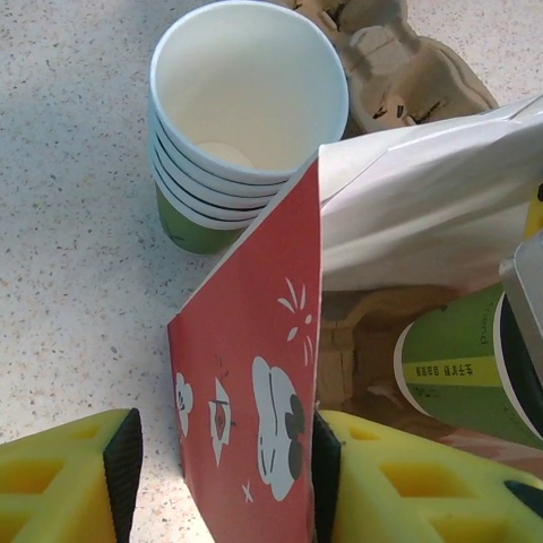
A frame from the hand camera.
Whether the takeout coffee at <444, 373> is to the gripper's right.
Yes
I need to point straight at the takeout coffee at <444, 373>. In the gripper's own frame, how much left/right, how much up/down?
Right: 0.099m; down: 0.058m
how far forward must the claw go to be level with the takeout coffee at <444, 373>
Approx. 0.089m
